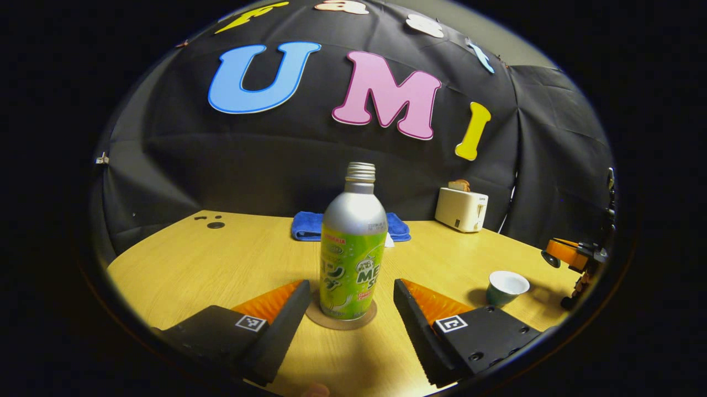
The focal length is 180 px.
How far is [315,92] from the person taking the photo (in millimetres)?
382

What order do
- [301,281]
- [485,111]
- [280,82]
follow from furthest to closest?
[485,111] → [280,82] → [301,281]

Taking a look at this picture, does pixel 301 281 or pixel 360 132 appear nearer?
pixel 301 281

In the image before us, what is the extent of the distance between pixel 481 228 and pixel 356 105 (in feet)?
2.203

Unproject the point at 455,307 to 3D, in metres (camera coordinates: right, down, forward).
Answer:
(0.063, 0.077, 0.081)

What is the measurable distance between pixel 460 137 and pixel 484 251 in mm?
490

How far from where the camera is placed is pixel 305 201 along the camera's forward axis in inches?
20.49

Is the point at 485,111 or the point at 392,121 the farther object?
the point at 485,111

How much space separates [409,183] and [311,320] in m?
0.555

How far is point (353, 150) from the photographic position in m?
0.493

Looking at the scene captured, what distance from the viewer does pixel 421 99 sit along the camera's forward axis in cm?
46.1

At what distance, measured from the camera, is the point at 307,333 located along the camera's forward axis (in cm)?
13.7

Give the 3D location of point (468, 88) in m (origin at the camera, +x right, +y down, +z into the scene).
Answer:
(0.480, -0.557, 0.493)

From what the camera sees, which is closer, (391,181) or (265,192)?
(265,192)

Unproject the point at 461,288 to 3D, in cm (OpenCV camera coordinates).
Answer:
(18.2, 17.3, 23.7)

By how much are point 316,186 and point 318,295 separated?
0.365m

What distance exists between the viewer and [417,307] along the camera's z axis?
0.297 ft

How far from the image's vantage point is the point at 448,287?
0.807 feet

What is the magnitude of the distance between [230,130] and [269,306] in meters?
0.498

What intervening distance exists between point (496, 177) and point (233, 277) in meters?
1.069

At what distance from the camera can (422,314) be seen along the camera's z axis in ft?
0.270

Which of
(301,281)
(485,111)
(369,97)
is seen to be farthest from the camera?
(485,111)

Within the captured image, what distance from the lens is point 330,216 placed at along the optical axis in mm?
139
